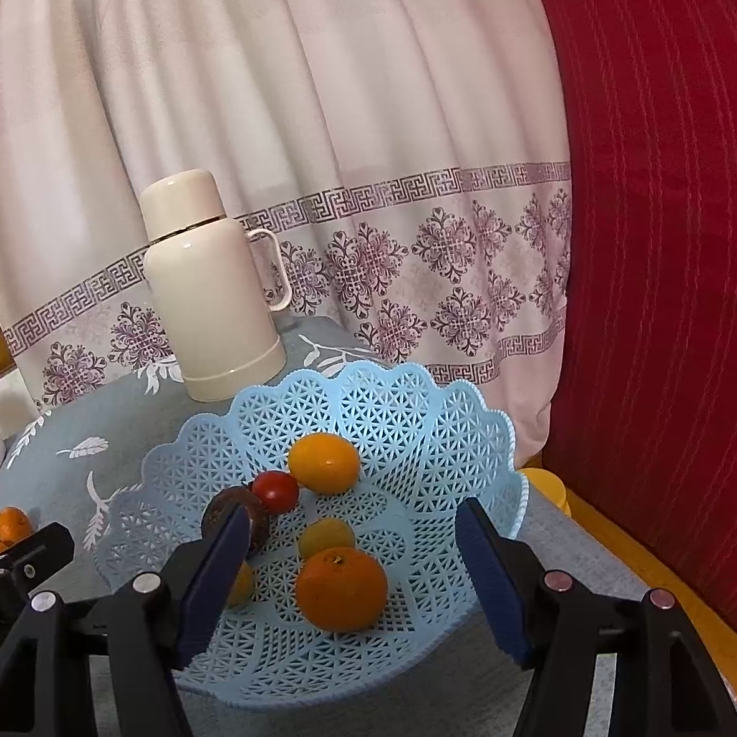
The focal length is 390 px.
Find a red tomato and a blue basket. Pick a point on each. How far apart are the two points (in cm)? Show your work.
Red tomato: pixel (274, 488), depth ≈ 21.5 cm
Blue basket: pixel (430, 446), depth ≈ 21.8 cm
Offset in the image plane ≈ 9.3 cm
Depth offset = 21.8 − 21.5 = 0.3 cm
Straight-line distance = √(offset in the image plane² + depth offset²) = √(9.3² + 0.3²) = 9.3 cm
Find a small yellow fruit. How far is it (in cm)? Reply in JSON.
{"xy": [326, 533], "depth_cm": 17.7}
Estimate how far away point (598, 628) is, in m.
0.055
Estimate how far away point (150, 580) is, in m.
0.071
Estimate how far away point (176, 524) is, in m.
0.207
